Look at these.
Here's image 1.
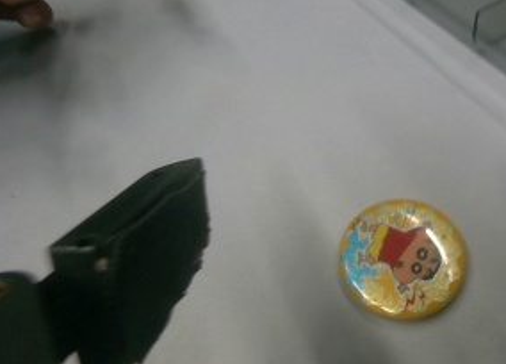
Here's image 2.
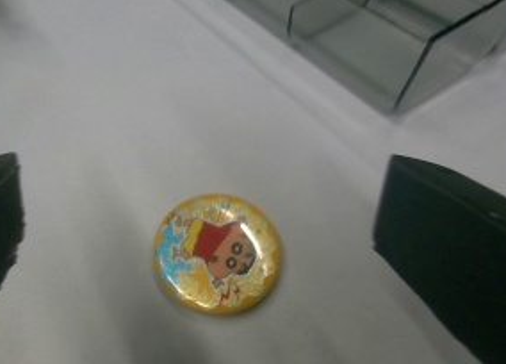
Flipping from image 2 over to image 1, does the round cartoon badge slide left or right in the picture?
Right

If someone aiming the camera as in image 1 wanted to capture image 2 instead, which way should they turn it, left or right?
Right

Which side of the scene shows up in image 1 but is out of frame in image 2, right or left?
Left

